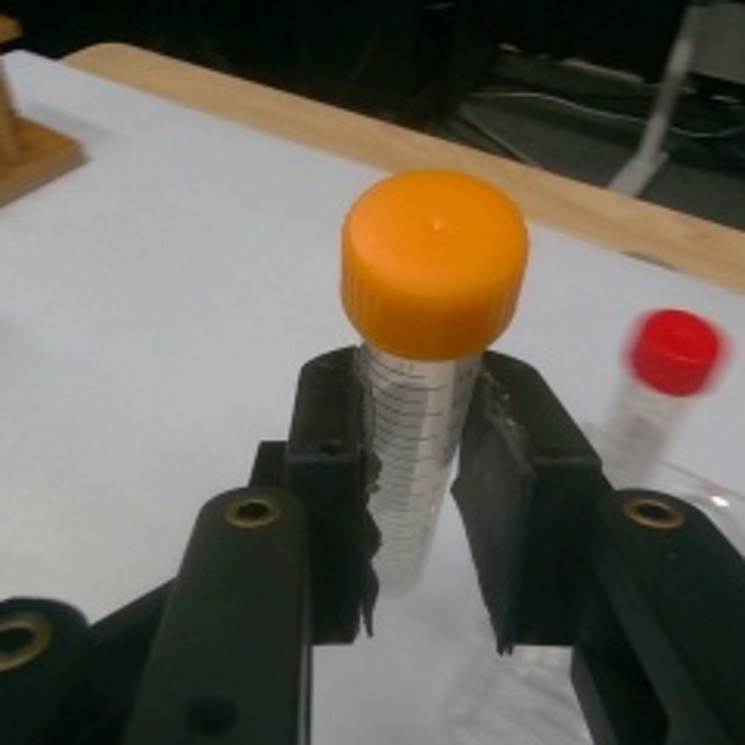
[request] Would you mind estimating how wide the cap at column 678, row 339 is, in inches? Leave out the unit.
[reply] 0.7
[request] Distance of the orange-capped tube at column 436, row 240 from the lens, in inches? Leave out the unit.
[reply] 2.3
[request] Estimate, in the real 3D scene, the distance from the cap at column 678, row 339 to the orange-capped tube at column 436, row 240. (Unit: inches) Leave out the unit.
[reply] 4.6
